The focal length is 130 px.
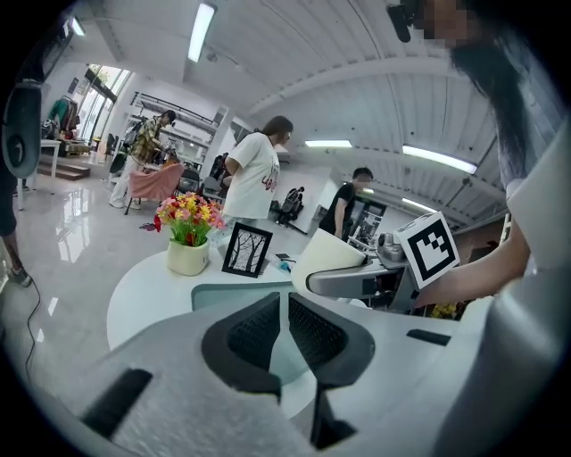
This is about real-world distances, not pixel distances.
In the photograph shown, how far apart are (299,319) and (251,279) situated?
32.8cm

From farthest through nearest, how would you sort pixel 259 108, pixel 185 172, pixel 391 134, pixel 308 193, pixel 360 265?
pixel 308 193 → pixel 259 108 → pixel 185 172 → pixel 391 134 → pixel 360 265

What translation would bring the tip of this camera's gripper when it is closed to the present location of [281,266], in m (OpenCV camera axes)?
(-0.042, 0.239, 0.885)

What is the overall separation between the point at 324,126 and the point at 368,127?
990 mm

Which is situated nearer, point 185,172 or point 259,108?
point 185,172

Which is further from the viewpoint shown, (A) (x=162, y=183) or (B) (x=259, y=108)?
(B) (x=259, y=108)

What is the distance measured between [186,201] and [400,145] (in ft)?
10.839

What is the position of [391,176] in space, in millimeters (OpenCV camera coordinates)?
(3002, -1475, 3137)

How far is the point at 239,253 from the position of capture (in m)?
0.370

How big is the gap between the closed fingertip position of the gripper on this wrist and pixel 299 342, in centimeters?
4.5

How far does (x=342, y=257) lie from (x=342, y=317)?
0.110 metres

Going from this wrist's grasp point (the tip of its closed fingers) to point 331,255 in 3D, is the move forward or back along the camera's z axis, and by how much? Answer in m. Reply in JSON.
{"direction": "forward", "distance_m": 0.059}

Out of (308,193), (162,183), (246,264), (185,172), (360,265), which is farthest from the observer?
(308,193)

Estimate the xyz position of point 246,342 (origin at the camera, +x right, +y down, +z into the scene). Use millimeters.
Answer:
(-23, 69, 65)

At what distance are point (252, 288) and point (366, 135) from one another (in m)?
3.271

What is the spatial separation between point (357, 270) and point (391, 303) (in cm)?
6.1

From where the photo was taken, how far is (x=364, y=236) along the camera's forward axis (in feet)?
9.526

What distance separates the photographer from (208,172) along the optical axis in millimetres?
2715

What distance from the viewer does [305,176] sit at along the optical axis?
5.038 m

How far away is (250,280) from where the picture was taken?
14.95 inches

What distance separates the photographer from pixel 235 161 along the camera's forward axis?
83.7cm

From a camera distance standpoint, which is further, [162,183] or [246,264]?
[162,183]

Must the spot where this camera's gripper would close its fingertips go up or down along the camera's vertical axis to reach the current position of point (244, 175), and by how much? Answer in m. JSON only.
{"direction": "up", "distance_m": 0.421}

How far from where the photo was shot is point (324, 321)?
0.067 meters

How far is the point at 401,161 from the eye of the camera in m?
2.279

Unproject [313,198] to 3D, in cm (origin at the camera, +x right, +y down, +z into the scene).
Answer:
(103.2, -109.5, 491.1)

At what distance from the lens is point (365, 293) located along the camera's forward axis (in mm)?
129
